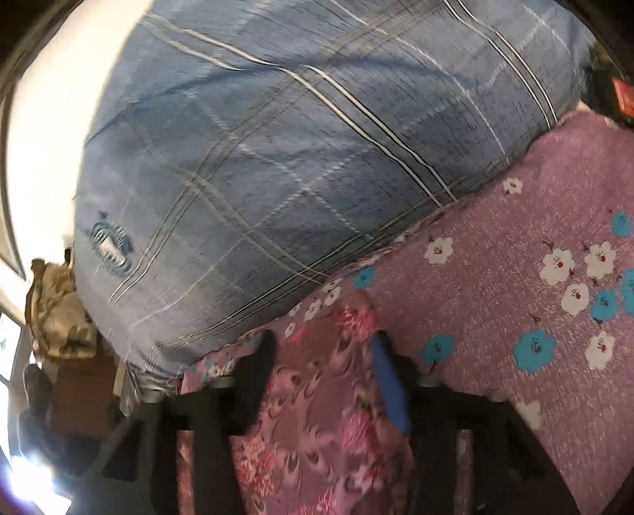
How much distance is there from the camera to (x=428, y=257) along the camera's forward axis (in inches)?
6.41

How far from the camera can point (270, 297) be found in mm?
275

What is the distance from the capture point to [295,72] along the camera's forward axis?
0.474 ft

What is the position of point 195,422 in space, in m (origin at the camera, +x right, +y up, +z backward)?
(-0.041, -0.050, -0.060)

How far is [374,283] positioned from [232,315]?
0.679 ft

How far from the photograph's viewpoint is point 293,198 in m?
0.21

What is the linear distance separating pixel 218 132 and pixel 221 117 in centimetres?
1.4

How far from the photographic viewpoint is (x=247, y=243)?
242mm

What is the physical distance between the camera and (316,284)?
24.9cm

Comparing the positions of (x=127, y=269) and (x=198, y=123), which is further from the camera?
(x=127, y=269)

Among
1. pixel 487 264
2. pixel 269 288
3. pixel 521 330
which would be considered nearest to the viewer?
pixel 521 330

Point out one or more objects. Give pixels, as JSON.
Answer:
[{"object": "bag", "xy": [55, 309]}]

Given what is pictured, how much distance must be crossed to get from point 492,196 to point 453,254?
0.06 meters

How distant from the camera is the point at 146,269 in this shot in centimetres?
30.2

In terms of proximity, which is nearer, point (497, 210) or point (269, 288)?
point (497, 210)

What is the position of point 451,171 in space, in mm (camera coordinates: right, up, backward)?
(106, 79, -165)

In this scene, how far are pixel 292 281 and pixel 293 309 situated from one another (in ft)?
0.11

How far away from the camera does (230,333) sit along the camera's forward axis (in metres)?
0.33
